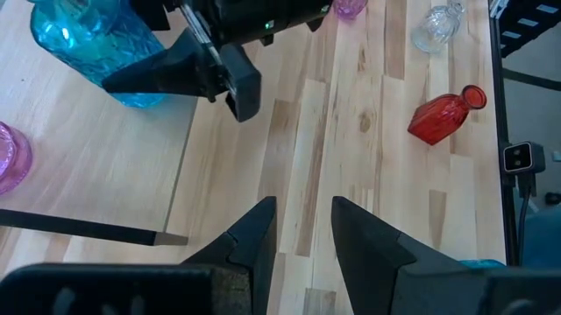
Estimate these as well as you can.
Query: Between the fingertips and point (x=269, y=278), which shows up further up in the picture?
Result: the fingertips
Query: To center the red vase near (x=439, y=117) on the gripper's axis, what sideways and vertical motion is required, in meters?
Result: right by 0.227 m, then down by 0.030 m
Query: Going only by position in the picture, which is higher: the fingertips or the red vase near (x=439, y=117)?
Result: the red vase near (x=439, y=117)
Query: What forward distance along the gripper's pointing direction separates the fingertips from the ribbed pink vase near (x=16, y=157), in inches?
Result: 4.5 in
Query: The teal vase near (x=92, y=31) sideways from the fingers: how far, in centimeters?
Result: left by 13.0 cm
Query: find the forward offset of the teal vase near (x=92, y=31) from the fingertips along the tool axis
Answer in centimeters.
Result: 9.7 cm
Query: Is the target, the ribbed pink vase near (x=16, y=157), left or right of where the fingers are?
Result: left
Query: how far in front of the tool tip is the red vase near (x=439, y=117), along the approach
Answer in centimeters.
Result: 33.0 cm
